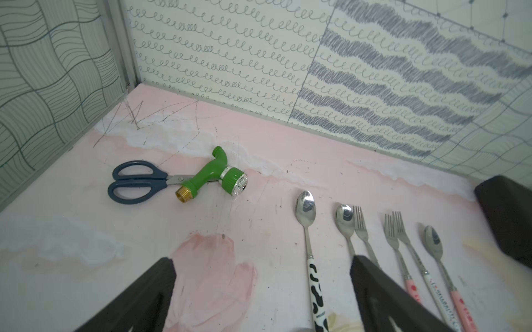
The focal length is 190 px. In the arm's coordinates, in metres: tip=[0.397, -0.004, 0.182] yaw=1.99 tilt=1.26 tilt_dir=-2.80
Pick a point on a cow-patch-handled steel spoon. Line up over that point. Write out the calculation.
Cow-patch-handled steel spoon: pixel (309, 238)
Going straight down, the gripper lands at: (227, 318)
Error right in the picture ~ 0.115 m
Error up in the picture ~ 0.096 m
Picture right, in the arm's axes = (cos(yaw), sin(yaw)) = (cos(1.99), sin(1.99)) = (-0.407, 0.913)
Picture up, in the arm's axes = (-sin(yaw), cos(yaw)) = (-0.913, -0.407)
Move = error right * picture right + error up * picture up = 0.115 * (-0.407, 0.913) + 0.096 * (-0.913, -0.407) = (-0.134, 0.066) m
New position = tip + move = (0.397, -0.004) + (-0.134, 0.066) = (0.263, 0.062) m
Length of the move = sqrt((-0.134)**2 + 0.066**2) = 0.149 m
Already lined up (within 0.02 m)? 0.149 >= 0.02, so no
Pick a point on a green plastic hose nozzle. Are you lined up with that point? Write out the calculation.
Green plastic hose nozzle: pixel (214, 178)
Going straight down, the gripper lands at: (227, 318)
Error right in the picture ~ -0.045 m
Error up in the picture ~ 0.166 m
Picture right, in the arm's axes = (cos(yaw), sin(yaw)) = (cos(1.99), sin(1.99)) = (-0.407, 0.913)
Picture up, in the arm's axes = (-sin(yaw), cos(yaw)) = (-0.913, -0.407)
Move = error right * picture right + error up * picture up = -0.045 * (-0.407, 0.913) + 0.166 * (-0.913, -0.407) = (-0.133, -0.109) m
New position = tip + move = (0.397, -0.004) + (-0.133, -0.109) = (0.264, -0.113) m
Length of the move = sqrt((-0.133)**2 + (-0.109)**2) = 0.172 m
Lined up (within 0.02 m)? 0.172 >= 0.02, so no
